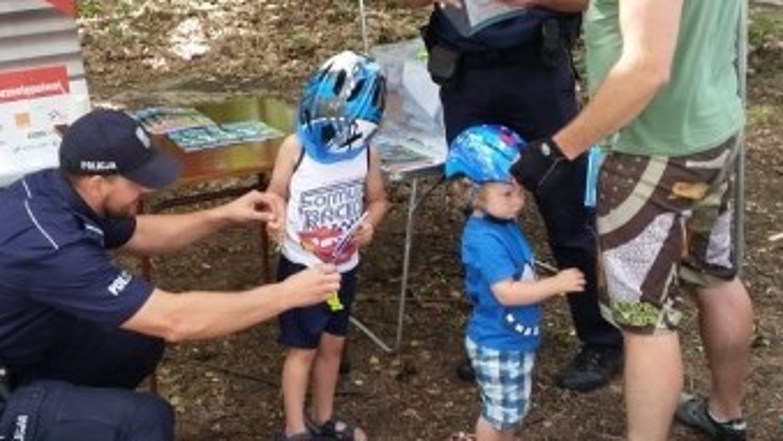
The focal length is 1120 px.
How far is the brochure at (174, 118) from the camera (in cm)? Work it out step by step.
Opposite edges: (138, 120), (213, 120)
True span ≈ 31.2 cm
Apparent span = 213 - 138 = 75 px
Depth = focal length · true span / apparent span = 1120 · 31.2 / 75 = 465.9 cm
